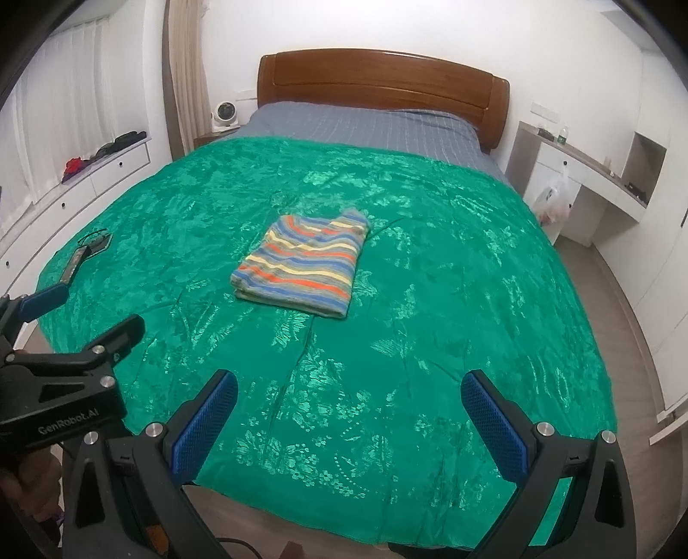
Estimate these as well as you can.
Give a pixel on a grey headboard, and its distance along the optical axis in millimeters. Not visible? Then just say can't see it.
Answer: can't see it
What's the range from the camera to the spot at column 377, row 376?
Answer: approximately 330 mm
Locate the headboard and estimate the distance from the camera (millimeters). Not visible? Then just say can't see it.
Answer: column 383, row 90, 1389 mm
